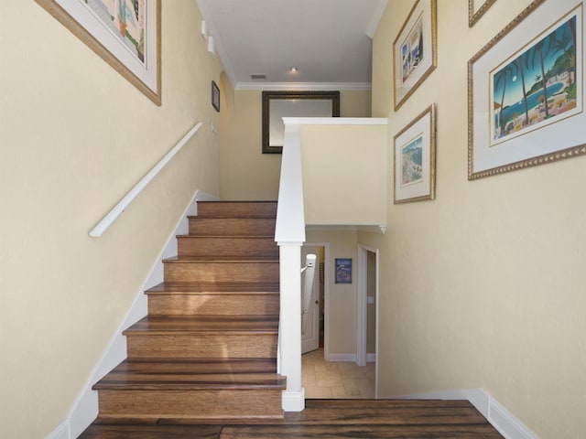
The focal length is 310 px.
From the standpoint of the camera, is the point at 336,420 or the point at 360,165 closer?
the point at 336,420

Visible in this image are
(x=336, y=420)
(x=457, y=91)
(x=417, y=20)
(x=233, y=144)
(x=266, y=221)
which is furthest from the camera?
(x=233, y=144)

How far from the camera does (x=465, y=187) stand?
155cm

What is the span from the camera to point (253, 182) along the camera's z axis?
16.2 ft

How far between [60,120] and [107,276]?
742 mm

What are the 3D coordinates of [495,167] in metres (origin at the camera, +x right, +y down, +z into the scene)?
(0.83, -0.21, 1.29)

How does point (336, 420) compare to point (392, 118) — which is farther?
point (392, 118)

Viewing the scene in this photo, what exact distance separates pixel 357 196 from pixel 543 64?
2.10 meters

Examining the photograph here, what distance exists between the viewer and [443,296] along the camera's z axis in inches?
70.1

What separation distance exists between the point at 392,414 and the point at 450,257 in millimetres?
835

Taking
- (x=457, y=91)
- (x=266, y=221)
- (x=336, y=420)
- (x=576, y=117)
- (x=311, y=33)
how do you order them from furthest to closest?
(x=311, y=33) > (x=266, y=221) > (x=457, y=91) > (x=336, y=420) > (x=576, y=117)

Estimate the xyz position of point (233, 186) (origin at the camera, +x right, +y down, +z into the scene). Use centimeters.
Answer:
(-93, -52, 493)

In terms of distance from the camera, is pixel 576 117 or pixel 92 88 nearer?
pixel 576 117

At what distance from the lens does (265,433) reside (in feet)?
4.34

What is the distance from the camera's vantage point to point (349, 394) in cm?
407

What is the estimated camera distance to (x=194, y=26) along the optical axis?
2.91 meters

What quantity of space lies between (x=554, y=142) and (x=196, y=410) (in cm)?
176

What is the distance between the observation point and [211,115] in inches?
143

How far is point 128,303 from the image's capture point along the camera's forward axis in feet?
5.86

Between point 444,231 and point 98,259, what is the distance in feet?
5.88

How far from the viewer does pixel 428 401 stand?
1499 mm

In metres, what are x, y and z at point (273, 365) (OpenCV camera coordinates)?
(-0.10, 0.77, 1.66)

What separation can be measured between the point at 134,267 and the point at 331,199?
1.92 m
